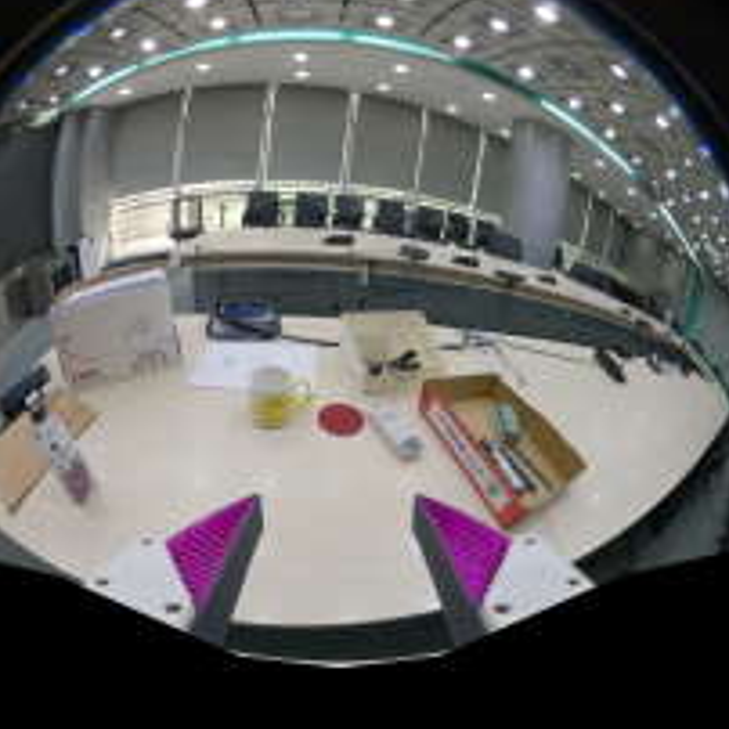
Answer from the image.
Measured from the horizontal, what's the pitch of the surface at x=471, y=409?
3 degrees
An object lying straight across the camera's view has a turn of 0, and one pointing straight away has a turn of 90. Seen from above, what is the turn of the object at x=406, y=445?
59 degrees
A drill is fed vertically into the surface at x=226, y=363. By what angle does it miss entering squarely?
1 degree
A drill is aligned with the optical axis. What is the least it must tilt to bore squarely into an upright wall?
32 degrees
